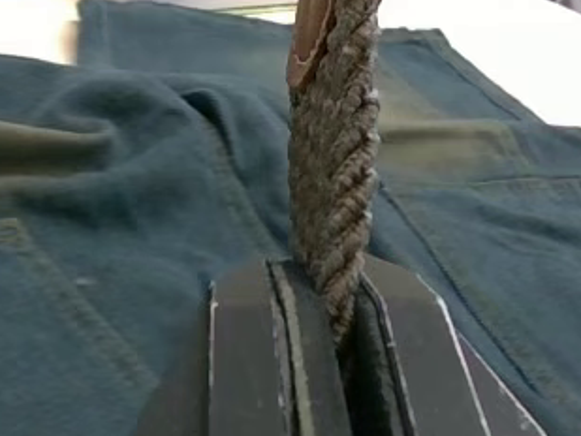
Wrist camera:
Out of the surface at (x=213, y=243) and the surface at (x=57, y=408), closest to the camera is the surface at (x=57, y=408).
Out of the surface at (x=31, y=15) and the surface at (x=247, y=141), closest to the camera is the surface at (x=247, y=141).
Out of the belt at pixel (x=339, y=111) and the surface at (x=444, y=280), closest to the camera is the belt at pixel (x=339, y=111).
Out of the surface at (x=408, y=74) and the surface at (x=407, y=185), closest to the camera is the surface at (x=407, y=185).
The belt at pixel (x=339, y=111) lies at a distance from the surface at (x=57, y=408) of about 6.7 inches.
